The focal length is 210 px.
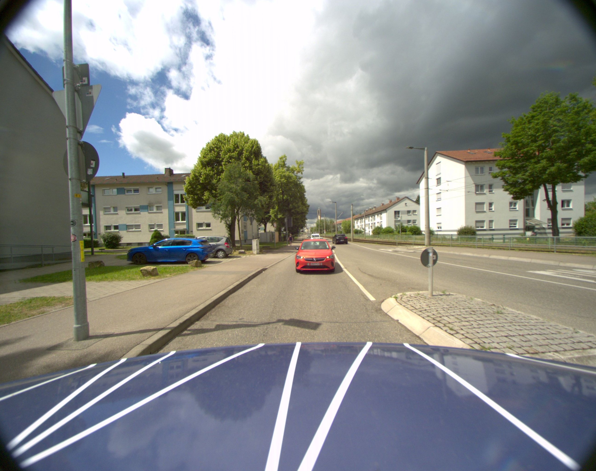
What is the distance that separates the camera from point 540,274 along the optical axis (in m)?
7.71

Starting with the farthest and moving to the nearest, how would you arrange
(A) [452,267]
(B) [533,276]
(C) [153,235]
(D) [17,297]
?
(C) [153,235] → (A) [452,267] → (B) [533,276] → (D) [17,297]

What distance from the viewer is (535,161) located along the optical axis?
64.3 ft

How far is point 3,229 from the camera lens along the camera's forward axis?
10449mm

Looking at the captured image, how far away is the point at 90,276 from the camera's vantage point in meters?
8.46

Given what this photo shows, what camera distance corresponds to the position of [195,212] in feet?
98.0

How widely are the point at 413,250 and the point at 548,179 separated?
564 inches

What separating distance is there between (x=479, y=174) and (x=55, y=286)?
1735 inches

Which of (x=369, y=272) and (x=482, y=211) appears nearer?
(x=369, y=272)

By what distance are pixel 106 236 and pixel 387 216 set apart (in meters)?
61.3

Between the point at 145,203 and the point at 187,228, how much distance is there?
23.7ft

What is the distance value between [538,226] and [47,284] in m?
50.5

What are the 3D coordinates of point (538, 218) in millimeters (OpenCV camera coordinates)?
(35654, -2819, 31182)

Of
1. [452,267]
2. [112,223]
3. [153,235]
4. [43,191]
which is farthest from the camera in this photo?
[112,223]

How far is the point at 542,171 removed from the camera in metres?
19.3

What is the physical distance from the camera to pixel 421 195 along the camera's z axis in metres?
43.9

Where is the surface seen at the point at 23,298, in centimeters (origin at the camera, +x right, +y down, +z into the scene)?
(-752, 164, 571)

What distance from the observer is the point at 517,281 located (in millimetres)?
6817

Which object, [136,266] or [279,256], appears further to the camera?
[279,256]

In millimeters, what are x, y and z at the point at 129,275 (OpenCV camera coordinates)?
(-6943, 1538, 8551)

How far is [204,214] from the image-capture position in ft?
97.8

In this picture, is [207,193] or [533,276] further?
[207,193]

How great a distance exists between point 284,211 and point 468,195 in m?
30.1
